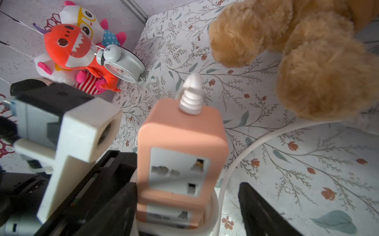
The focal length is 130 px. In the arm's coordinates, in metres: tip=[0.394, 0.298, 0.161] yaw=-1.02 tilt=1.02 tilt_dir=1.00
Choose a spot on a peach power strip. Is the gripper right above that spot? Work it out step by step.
Peach power strip: pixel (180, 143)
Spot straight below the gripper: (188, 190)
Offset right in the image ≈ 0.019 m (measured in the arm's xy plane; from this camera angle, the point appears left of the landing spot)
Offset up in the image ≈ 0.023 m
Image right, in the arm's axes = (cos(yaw), sin(yaw)) = (cos(-1.02), sin(-1.02)) = (0.523, -0.852)
Image up, in the arm's axes = (-sin(yaw), cos(yaw)) = (0.852, 0.523)
Move = offset right × image right + offset up × image up = 0.019 × (0.523, -0.852) + 0.023 × (0.852, 0.523) = (0.030, -0.004) m
Goal = tip + move = (0.394, 0.298) + (0.030, -0.004) = (0.424, 0.294) m
Distance to move = √(0.030² + (-0.004)²) = 0.030 m
Lined up (within 0.02 m)? 0.030 ≥ 0.02, so no
